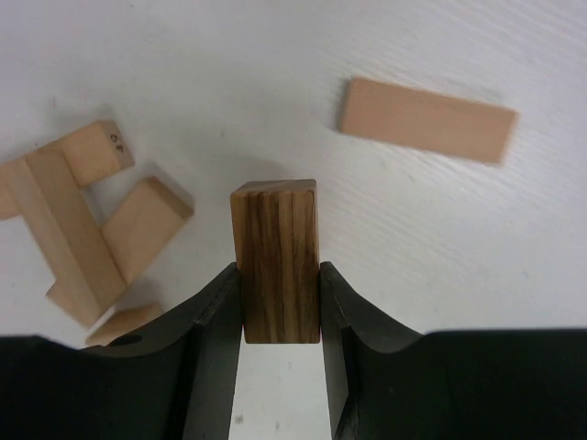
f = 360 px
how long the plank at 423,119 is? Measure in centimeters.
roughly 7.4 cm
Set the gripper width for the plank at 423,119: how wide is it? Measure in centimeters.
roughly 2.4 cm
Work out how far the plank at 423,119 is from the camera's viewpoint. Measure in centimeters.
roughly 16.0 cm
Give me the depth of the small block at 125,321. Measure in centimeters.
roughly 19.1 cm
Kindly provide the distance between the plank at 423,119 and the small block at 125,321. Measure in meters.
roughly 0.180 m
